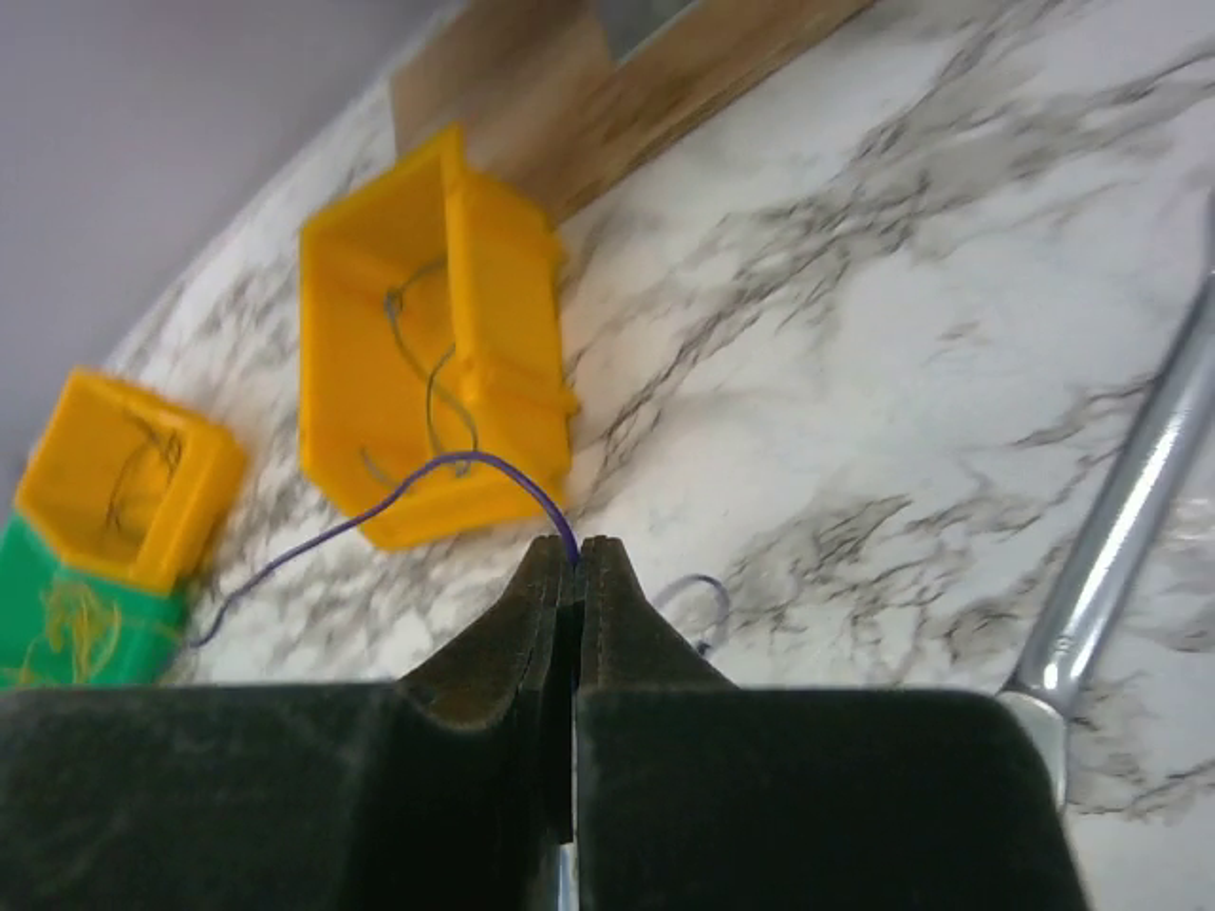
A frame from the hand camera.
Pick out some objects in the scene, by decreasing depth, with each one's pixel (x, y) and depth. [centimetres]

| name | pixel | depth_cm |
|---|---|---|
| yellow plastic bin | [126, 484] | 62.0 |
| green plastic bin | [59, 625] | 57.7 |
| yellow plastic bin | [429, 314] | 44.3 |
| gray wire | [722, 596] | 30.8 |
| silver metal tool | [1043, 689] | 23.0 |

